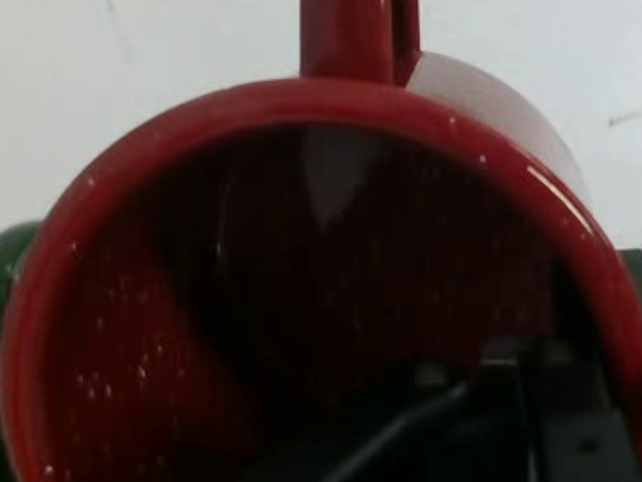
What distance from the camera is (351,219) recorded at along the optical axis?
227 mm

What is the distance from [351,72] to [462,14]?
1.508 feet

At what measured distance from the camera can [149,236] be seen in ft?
0.680

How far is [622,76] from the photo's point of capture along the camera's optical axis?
61.8 centimetres

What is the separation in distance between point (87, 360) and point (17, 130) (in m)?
0.343

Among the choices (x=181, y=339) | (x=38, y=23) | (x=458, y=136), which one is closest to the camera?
(x=458, y=136)

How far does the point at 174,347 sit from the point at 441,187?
59mm

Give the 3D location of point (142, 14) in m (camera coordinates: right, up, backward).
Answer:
(-0.087, 0.112, -0.565)

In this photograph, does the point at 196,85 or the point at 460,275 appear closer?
the point at 460,275

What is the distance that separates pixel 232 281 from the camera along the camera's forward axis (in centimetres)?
23.5

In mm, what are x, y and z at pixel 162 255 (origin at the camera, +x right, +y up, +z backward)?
(-29, -3, -214)

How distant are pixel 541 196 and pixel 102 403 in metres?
0.087

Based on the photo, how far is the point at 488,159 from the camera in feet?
0.500

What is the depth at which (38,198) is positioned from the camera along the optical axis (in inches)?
19.86

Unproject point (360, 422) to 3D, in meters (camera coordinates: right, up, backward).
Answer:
(0.005, -0.022, -0.140)

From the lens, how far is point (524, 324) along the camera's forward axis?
0.223 meters

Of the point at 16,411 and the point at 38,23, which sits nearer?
the point at 16,411

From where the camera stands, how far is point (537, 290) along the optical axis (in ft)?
0.715

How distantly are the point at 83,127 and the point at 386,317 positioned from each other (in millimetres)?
323

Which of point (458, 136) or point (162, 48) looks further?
point (162, 48)

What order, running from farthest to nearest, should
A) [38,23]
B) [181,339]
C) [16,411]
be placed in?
[38,23] → [181,339] → [16,411]

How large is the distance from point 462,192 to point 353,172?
2.2 centimetres

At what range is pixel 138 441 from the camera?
0.672ft
